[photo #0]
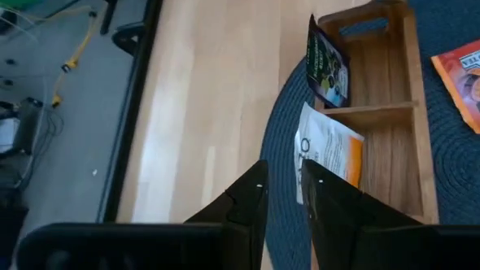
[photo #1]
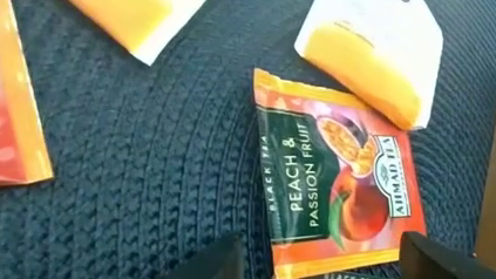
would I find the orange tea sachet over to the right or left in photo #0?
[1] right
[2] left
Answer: 1
